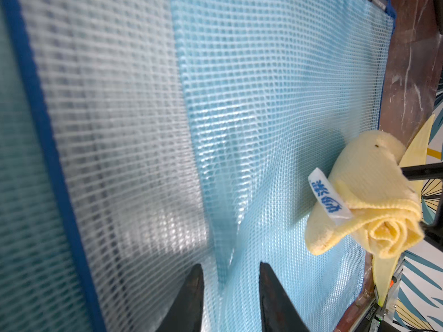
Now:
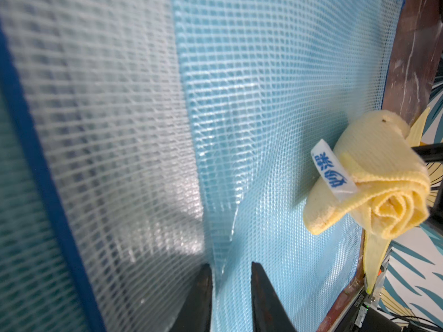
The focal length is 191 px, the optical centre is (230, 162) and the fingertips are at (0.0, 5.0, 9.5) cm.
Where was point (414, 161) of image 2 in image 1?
[404, 189]
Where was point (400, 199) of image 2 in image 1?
[393, 224]
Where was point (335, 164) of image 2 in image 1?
[330, 191]
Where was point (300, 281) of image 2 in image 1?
[305, 294]
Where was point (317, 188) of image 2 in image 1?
[316, 210]
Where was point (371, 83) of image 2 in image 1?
[366, 102]
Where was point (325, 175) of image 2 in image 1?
[322, 201]
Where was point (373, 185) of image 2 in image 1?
[366, 211]
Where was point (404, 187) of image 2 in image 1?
[395, 214]
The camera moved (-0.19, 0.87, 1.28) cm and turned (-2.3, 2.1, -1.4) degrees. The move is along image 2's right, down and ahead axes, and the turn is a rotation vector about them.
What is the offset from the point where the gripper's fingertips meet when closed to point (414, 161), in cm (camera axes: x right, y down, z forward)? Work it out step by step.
Same point in image 1: (404, 189)
Lens distortion: small
Corrected for the turn = (404, 189) rotated by (2.3, -2.1, 1.4) degrees = (390, 184)
Parallax in x = 390 − 414 = -24 px
Pixels from centre = 390 − 230 = 160 px
Depth = (focal length × move right − pixels from centre × move ahead) / parallax = (191 × (-0.19) − 160 × 1.28) / (-24) = (-36.29 − 204.8) / (-24) = -241.09 / (-24) = 10.0 cm
Right of the camera = (x − centre x) × depth / focal length = (414 − 230) × 10.0 / 191 = 9.6 cm
Down from the camera = (y − centre y) × depth / focal length = (161 − 162) × 10.0 / 191 = -0.1 cm
Offset = (right, down, depth) − fingertips = (9.6, -0.1, 10.0) − (0.0, 5.0, 9.5) = (9.6, -5.1, 0.5) cm
Between the fingers? no
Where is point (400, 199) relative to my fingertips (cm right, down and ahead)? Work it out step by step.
Same point in image 1: (393, 224)
Lens distortion: small
Corrected for the turn = (393, 224) rotated by (2.3, -2.1, 1.4) degrees = (378, 218)
Parallax in x = 378 − 400 = -22 px
Pixels from centre = 378 − 230 = 148 px
Depth = (focal length × move right − pixels from centre × move ahead) / parallax = (191 × (-0.19) − 148 × 1.28) / (-22) = (-36.29 − 189.44) / (-22) = -225.73 / (-22) = 10.3 cm
Right of the camera ≈ 9.1 cm
Down from the camera ≈ 1.8 cm
Offset = (right, down, depth) − fingertips = (9.1, 1.8, 10.3) − (0.0, 5.0, 9.5) = (9.1, -3.2, 0.8) cm
Between the fingers? no
